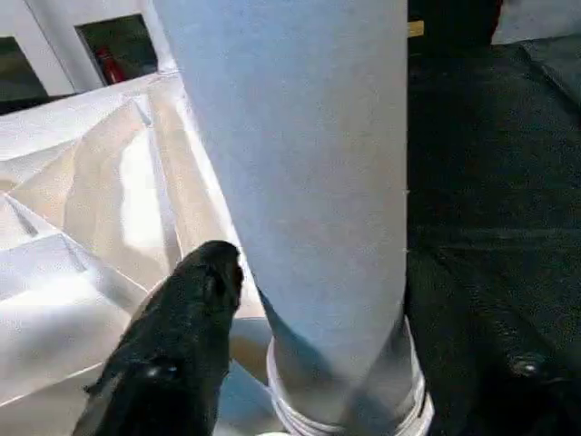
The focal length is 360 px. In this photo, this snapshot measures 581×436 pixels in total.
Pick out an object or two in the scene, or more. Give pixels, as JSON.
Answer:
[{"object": "leg", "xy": [300, 164]}]

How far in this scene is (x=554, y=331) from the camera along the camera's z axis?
17.8cm
